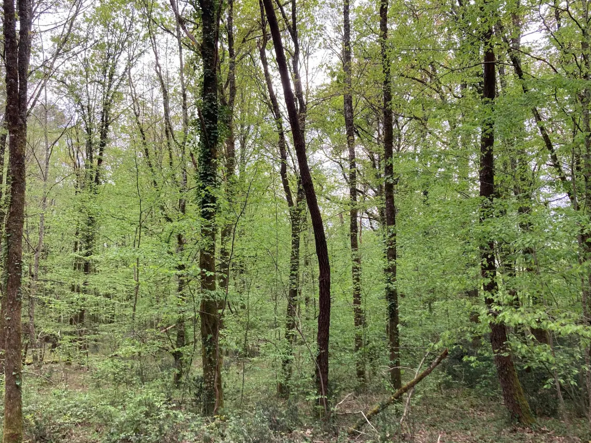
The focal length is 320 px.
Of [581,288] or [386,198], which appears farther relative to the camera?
[386,198]

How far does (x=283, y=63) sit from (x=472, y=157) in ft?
18.1

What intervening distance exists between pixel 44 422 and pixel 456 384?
12149mm

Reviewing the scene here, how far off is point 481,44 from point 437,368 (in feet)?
34.4

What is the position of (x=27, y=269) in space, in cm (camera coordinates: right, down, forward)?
(-849, 153, 987)

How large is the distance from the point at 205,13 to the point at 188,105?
4.55m

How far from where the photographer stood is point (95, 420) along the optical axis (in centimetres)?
685

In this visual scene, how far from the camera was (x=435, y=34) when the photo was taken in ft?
26.9

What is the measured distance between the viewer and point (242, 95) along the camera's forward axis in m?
14.0

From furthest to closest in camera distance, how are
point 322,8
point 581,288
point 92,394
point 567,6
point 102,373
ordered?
point 322,8 > point 102,373 > point 92,394 > point 567,6 > point 581,288

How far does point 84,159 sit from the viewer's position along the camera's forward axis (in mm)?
17266

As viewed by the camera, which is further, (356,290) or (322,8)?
(322,8)

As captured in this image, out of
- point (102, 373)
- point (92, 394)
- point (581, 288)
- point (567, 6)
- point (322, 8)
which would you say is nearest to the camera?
point (581, 288)

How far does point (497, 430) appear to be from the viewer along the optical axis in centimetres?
760

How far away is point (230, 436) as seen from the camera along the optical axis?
5.26m

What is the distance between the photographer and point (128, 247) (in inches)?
302

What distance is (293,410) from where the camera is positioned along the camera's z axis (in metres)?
6.87

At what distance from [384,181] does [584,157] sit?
418cm

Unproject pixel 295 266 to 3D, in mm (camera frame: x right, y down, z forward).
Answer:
(-11, 1483, 10585)

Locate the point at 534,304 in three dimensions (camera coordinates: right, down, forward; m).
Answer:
(4.39, 1.54, 6.01)

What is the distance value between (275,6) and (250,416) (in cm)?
1295

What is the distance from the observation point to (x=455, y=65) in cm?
944

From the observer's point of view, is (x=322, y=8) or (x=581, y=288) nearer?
(x=581, y=288)
